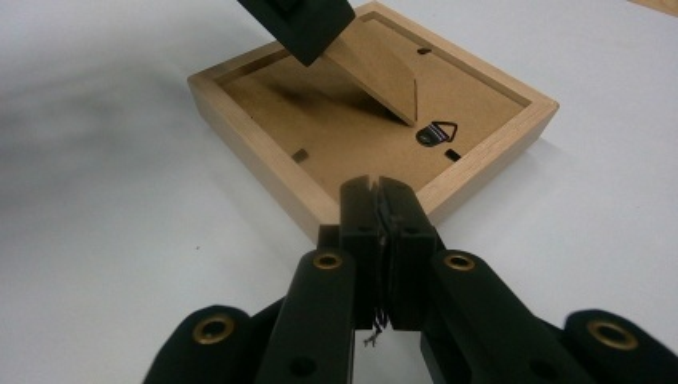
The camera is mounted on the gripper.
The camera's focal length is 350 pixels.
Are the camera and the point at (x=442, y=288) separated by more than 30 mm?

Yes

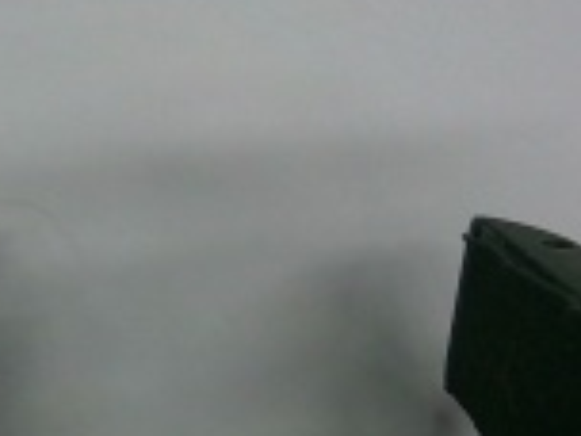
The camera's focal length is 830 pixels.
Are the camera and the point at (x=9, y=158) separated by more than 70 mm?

Yes

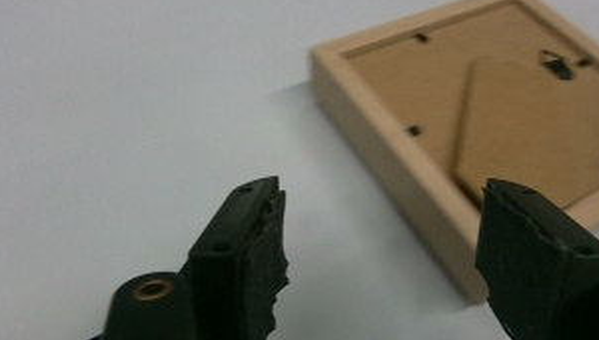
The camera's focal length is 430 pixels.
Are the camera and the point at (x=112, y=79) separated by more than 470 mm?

No

